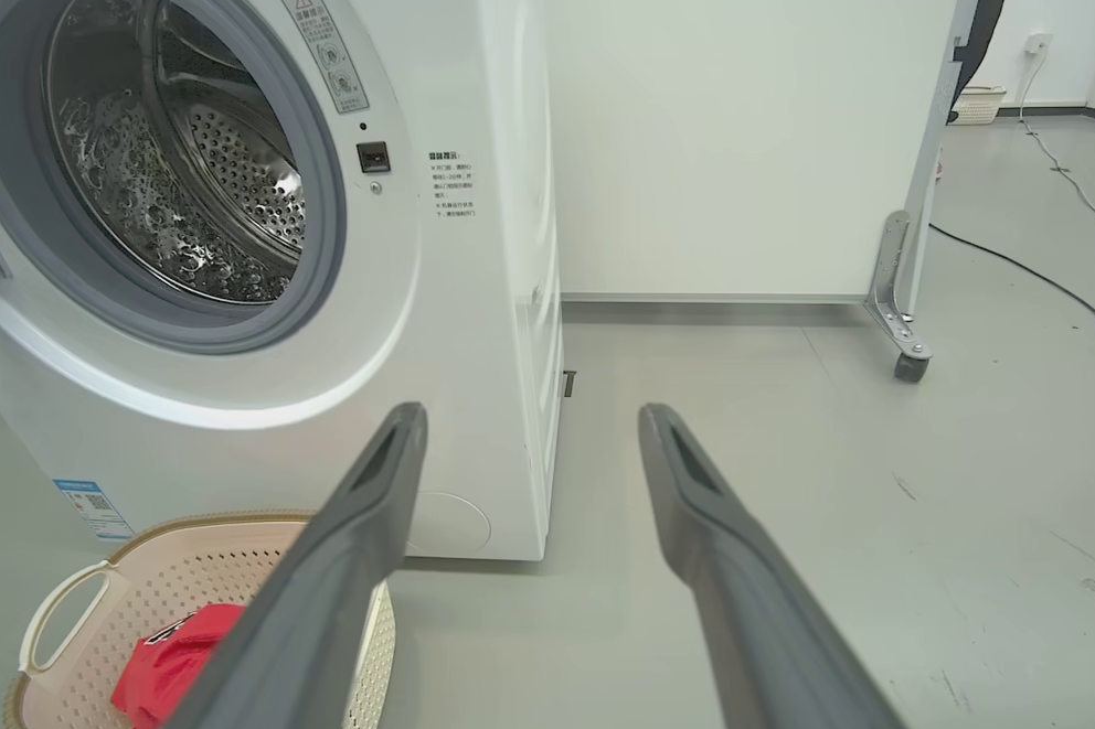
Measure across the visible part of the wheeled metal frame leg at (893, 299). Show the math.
Physical size ~ 25.6 cm
Edge pixels: (883, 230), (906, 381)
Size in the image = sqrt((906 - 883)**2 + (381 - 230)**2) = 153 px
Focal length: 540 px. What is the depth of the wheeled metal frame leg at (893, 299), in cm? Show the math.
Distance from the camera = focal length * physical size / size in the image = 540 * 25.6 / 153 = 90.4 cm
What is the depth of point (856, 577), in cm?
57.8
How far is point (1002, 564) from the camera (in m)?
0.568
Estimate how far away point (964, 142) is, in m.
1.983
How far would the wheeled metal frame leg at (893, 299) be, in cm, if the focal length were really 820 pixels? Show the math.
Distance from the camera = focal length * physical size / size in the image = 820 * 25.6 / 153 = 137.2 cm
